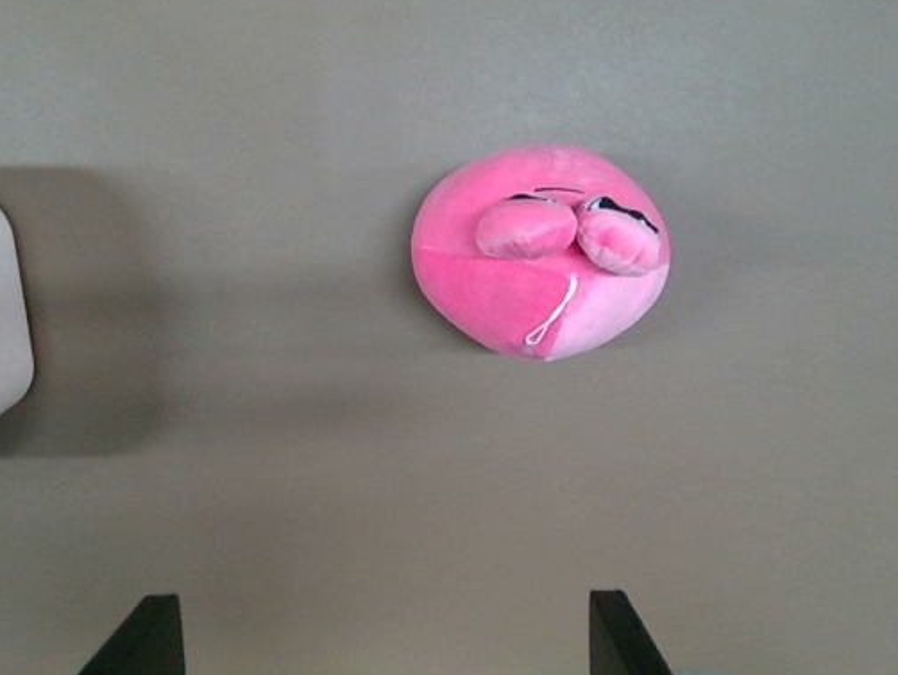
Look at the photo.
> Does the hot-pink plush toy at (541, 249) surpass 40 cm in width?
No
